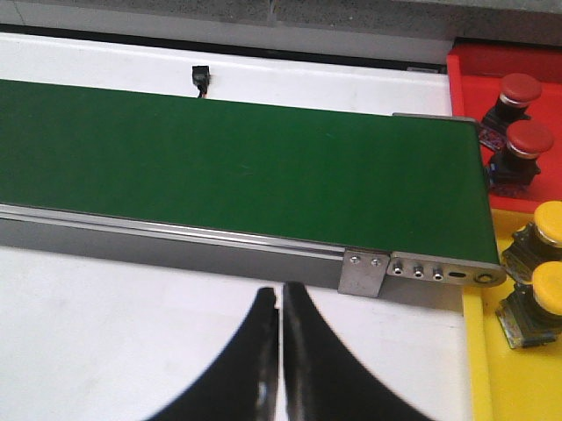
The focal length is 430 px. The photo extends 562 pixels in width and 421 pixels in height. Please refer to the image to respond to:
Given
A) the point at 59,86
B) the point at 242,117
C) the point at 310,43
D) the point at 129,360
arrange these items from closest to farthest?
the point at 129,360, the point at 242,117, the point at 59,86, the point at 310,43

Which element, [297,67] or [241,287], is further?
[297,67]

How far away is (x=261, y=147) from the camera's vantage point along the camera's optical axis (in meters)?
0.382

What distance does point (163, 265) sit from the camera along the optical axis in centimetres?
38.7

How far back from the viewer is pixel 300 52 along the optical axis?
1.865ft

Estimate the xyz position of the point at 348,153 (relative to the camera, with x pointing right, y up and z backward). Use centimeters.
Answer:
(6.1, 4.0, -37.5)

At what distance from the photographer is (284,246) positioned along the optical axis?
0.328m

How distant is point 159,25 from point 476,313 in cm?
50.4

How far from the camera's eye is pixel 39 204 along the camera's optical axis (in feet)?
1.140

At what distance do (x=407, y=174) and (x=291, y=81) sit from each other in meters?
0.244

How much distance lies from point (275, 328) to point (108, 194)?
299 millimetres

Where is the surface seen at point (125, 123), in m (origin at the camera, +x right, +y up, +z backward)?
(-0.143, 0.072, -0.405)

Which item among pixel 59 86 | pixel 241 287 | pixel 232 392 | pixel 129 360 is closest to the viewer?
pixel 232 392

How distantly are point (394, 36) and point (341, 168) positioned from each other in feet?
0.813

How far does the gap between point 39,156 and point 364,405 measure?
394 mm

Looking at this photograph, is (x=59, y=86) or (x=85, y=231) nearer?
(x=85, y=231)

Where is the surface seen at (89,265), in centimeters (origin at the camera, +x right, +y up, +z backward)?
(-17.1, -5.9, -39.2)

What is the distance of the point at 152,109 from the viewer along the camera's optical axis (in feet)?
1.363

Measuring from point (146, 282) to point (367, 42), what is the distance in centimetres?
38.4

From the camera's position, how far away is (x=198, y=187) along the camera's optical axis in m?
0.355

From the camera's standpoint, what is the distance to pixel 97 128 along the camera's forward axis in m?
0.401

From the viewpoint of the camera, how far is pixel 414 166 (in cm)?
36.5
